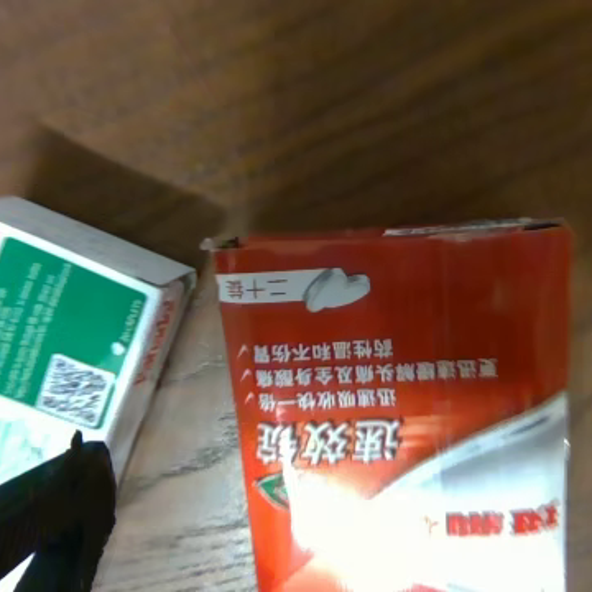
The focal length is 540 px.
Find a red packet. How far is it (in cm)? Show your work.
Pixel: (397, 328)
Edge pixels: (236, 407), (567, 405)
Apparent size = sqrt((567 - 236)^2 + (407 - 405)^2) = 331 px
Physical size ≈ 6.6 cm
Depth = focal length * physical size / apparent size = 540 * 6.6 / 331 = 10.8 cm
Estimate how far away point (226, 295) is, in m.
0.103
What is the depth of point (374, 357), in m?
0.101
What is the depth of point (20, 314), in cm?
11.5
